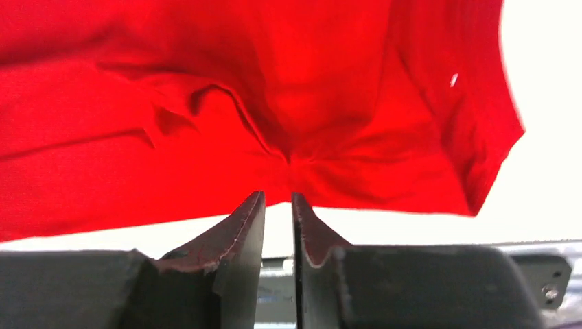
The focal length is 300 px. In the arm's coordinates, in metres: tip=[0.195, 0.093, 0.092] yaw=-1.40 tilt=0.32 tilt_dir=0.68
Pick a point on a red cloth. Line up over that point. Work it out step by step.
Red cloth: pixel (274, 82)
Spot straight below the gripper: (297, 128)
Error right in the image: about -0.016 m
Error up in the image: about 0.032 m
Image right, in the arm's axes = (cos(yaw), sin(yaw)) = (cos(-1.40), sin(-1.40)) = (0.170, -0.985)
Image up, in the arm's axes = (-sin(yaw), cos(yaw)) = (0.985, 0.170)
Move = error right * image right + error up * image up = -0.016 * (0.170, -0.985) + 0.032 * (0.985, 0.170) = (0.029, 0.021) m
Target = tip + move = (0.195, 0.093) + (0.029, 0.021) = (0.224, 0.114) m
Length of the move = sqrt(0.029^2 + 0.021^2) = 0.036 m
Lined up to begin with (within 0.02 m)? 0.036 >= 0.02, so no
